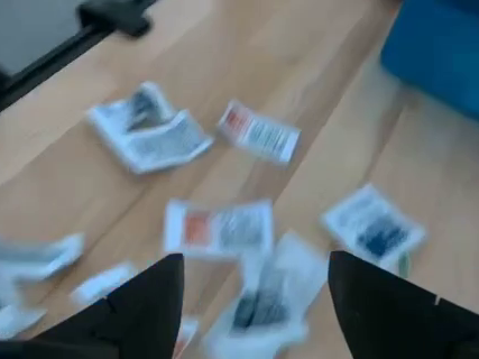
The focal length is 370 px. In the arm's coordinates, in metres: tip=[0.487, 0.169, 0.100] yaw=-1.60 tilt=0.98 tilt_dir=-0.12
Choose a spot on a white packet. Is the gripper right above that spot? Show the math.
White packet: pixel (252, 130)
Spot straight below the gripper: (218, 343)
Error right in the picture ≈ 0.022 m
Error up in the picture ≈ 0.144 m
Picture right, in the arm's axes = (cos(yaw), sin(yaw)) = (cos(-1.60), sin(-1.60)) = (-0.029, -1.000)
Picture up, in the arm's axes = (-sin(yaw), cos(yaw)) = (1.000, -0.029)
Move = error right × picture right + error up × picture up = 0.022 × (-0.029, -1.000) + 0.144 × (1.000, -0.029) = (0.143, -0.026) m
New position = tip + move = (0.487, 0.169) + (0.143, -0.026) = (0.630, 0.143) m
Length of the move = √(0.143² + (-0.026)²) = 0.145 m
Lined up (within 0.02 m)? 0.145 ≥ 0.02, so no
